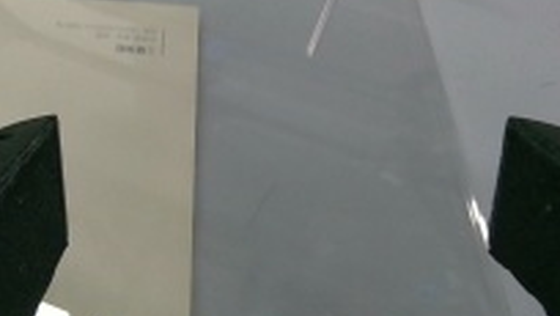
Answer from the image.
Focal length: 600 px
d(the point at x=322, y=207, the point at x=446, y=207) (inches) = 1.3
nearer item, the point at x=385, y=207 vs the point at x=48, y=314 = point at x=48, y=314
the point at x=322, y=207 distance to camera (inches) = 6.1
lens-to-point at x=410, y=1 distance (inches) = 7.8
